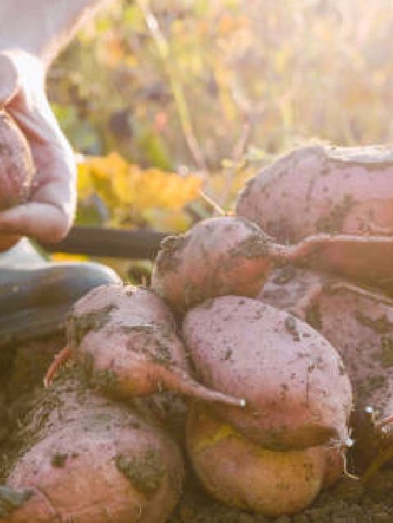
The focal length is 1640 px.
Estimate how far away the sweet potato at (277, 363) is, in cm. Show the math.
Edges: (194, 370), (346, 370)
Physical size ≈ 7.5 cm
Size in pixels = 346 - 194 = 152 px
Distance from the camera = focal length * physical size / size in pixels = 1640 * 7.5 / 152 = 80.9 cm
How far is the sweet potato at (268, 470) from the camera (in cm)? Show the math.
Edges: (185, 427), (340, 475)
Physical size ≈ 8.2 cm
Size in pixels = sqrt((340 - 185)^2 + (475 - 427)^2) = 162 px
Distance from the camera = focal length * physical size / size in pixels = 1640 * 8.2 / 162 = 83.0 cm
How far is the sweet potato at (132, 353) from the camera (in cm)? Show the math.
Edges: (44, 379), (245, 401)
Physical size ≈ 10.1 cm
Size in pixels = sqrt((245 - 44)^2 + (401 - 379)^2) = 202 px
Distance from the camera = focal length * physical size / size in pixels = 1640 * 10.1 / 202 = 82.0 cm
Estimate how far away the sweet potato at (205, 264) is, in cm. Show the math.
Edges: (151, 274), (274, 246)
Physical size ≈ 6.5 cm
Size in pixels = sqrt((274 - 151)^2 + (274 - 246)^2) = 126 px
Distance from the camera = focal length * physical size / size in pixels = 1640 * 6.5 / 126 = 84.6 cm
